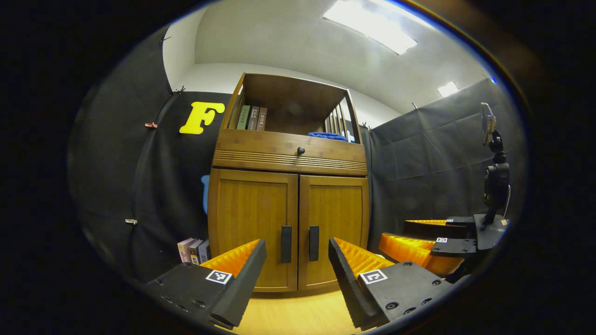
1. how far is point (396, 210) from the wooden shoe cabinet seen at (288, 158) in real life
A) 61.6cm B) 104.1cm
B
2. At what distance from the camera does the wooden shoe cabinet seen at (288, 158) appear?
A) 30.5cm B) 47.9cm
B
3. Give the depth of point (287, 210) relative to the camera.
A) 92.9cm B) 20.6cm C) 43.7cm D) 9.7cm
C
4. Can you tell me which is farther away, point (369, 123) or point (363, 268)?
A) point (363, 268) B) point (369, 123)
B
